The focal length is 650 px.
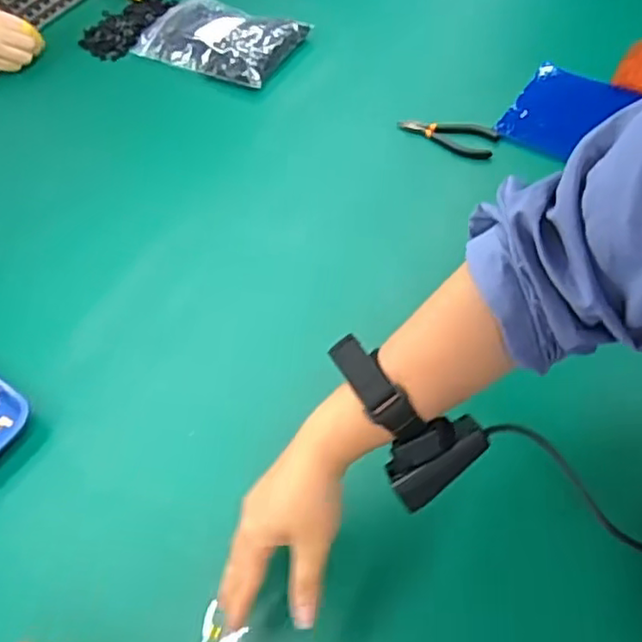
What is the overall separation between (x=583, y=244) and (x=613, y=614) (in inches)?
12.25

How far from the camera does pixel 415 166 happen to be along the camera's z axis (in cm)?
73.3

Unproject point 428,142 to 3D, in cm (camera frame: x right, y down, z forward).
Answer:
(12.4, -20.6, 72.3)

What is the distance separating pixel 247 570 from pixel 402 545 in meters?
0.136

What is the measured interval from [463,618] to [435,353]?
228mm

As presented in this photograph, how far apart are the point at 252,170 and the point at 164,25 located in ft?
0.836

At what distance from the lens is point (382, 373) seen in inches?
16.74

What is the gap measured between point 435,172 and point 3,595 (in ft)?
1.807

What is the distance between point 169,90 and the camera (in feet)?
2.693

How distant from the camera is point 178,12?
849mm

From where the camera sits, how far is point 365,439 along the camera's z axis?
0.430 m

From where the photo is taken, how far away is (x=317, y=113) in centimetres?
78.1

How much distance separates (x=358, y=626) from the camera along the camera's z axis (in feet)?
1.687

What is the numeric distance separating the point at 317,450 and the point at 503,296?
156 millimetres

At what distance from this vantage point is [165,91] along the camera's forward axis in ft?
2.690

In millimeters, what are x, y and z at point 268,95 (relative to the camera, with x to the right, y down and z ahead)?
(-63, -277, 786)

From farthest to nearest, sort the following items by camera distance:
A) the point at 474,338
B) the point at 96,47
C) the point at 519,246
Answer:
the point at 96,47 > the point at 474,338 > the point at 519,246

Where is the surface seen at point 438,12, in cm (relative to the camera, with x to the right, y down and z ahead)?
(19.4, -50.9, 101.4)

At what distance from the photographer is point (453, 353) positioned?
411 mm

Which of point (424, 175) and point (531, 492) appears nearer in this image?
point (531, 492)

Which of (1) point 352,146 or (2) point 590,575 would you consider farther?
(1) point 352,146

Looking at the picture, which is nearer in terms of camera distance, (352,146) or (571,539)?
(571,539)

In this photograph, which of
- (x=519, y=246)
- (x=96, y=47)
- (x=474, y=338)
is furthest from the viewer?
(x=96, y=47)
